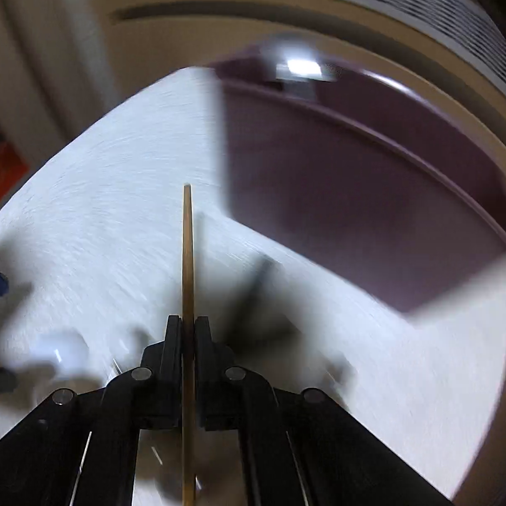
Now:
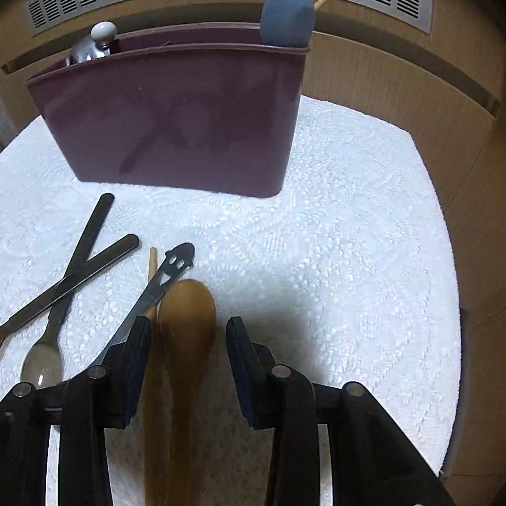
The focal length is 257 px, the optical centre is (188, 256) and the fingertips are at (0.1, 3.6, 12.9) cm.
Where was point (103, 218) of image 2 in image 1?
[261, 292]
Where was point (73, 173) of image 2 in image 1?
[220, 202]
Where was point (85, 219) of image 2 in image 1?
[233, 280]
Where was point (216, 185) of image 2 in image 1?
[384, 290]
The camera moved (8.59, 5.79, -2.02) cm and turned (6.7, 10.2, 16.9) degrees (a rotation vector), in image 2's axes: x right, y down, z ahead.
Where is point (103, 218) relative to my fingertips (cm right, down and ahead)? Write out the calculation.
Same point in image 1: (261, 292)
Lens distortion: small
Without the rotation = (261, 292) rotated by (-6.7, -10.2, -16.9) degrees = (226, 305)
Shift in x = 226 - 103 = 123 px
Pixels from centre = 226 - 188 = 38 px
Depth = (focal length * move right - pixels from centre * move ahead) / shift = (257 * 8.59 - 38 * (-2.02)) / 123 = (2207.63 - (-76.76)) / 123 = 2284.39 / 123 = 18.6 cm
Right of the camera ≈ -6.4 cm
Down from the camera ≈ -2.9 cm
From the fingertips = (right, down, depth) - fingertips = (-6.4, -2.9, 18.6) - (0.1, 3.6, 12.9) = (-6.5, -6.5, 5.7) cm
Between the fingers? no
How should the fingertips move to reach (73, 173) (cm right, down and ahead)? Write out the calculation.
Same point in image 1: (220, 202)
Lens distortion: too large to triangulate
Estimated depth ≈ 20.4 cm
Right of the camera ≈ -10.2 cm
Down from the camera ≈ -7.4 cm
From the fingertips = (right, down, depth) - fingertips = (-10.2, -7.4, 20.4) - (0.1, 3.6, 12.9) = (-10.3, -11.0, 7.5) cm
Between the fingers? no
